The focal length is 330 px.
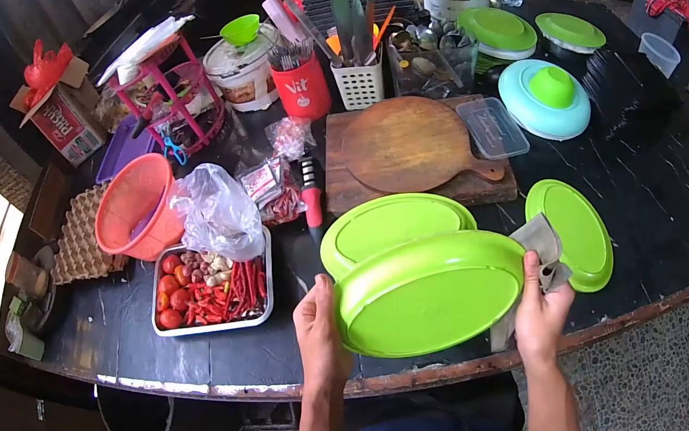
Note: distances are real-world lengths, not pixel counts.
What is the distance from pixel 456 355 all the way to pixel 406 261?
0.266m

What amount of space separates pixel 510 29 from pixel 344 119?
1.696 feet

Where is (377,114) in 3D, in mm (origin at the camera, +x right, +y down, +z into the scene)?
(69, -221, 710)

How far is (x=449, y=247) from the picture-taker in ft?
1.058

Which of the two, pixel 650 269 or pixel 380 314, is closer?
pixel 380 314

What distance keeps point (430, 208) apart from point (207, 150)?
65.0cm

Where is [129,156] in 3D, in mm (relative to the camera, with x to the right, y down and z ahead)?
(-735, -198, 949)

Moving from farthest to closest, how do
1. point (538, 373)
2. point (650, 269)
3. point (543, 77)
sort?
point (543, 77), point (650, 269), point (538, 373)

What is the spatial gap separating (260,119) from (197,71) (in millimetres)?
233

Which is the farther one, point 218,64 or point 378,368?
point 218,64

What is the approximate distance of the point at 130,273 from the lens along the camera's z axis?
717mm

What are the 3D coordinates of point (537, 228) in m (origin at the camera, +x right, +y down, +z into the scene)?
(0.206, 0.013, 0.315)

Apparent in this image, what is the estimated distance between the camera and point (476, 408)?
0.478m

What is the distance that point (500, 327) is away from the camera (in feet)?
1.180

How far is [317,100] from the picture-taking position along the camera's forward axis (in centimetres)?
77.3

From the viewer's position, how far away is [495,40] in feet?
2.315

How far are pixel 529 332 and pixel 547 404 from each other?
0.103 metres

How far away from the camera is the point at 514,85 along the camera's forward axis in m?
0.656

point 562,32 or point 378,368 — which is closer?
point 378,368

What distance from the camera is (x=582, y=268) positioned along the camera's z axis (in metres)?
0.475

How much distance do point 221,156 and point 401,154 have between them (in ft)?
1.594

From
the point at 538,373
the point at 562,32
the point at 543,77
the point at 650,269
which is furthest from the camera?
the point at 562,32

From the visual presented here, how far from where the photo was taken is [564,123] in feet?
2.054
